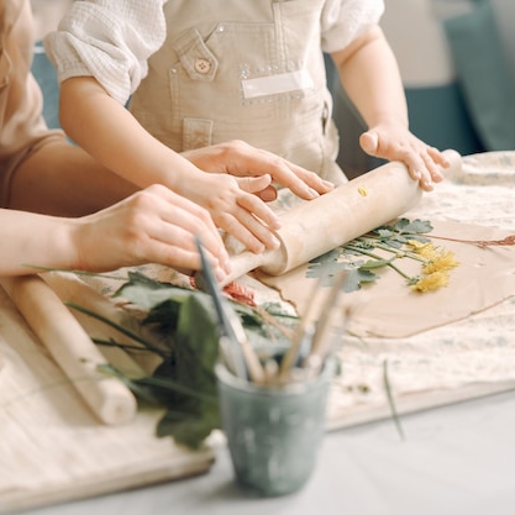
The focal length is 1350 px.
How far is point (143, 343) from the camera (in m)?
1.27
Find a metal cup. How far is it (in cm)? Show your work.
Location: (273, 430)
Edges: (272, 385), (274, 495)
Apparent span = √((274 - 272)² + (495 - 385)²) = 110 px
Physical span ≈ 8.8 cm
Depth = focal length · physical span / apparent span = 1350 · 8.8 / 110 = 108.0 cm
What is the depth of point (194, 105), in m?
1.71
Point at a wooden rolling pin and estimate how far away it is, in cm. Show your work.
Location: (339, 217)
Edges: (225, 282), (457, 153)
Apparent span = √((457 - 225)² + (282 - 153)²) = 265 px
Physical span ≈ 30.0 cm
Depth = focal length · physical span / apparent span = 1350 · 30.0 / 265 = 152.8 cm
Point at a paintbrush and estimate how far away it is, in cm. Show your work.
Location: (230, 329)
Edges: (195, 236), (253, 382)
Apparent span = √((253 - 195)² + (382 - 236)²) = 157 px
Physical span ≈ 12.6 cm
Depth = focal length · physical span / apparent span = 1350 · 12.6 / 157 = 108.3 cm
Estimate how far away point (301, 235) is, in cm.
146.8
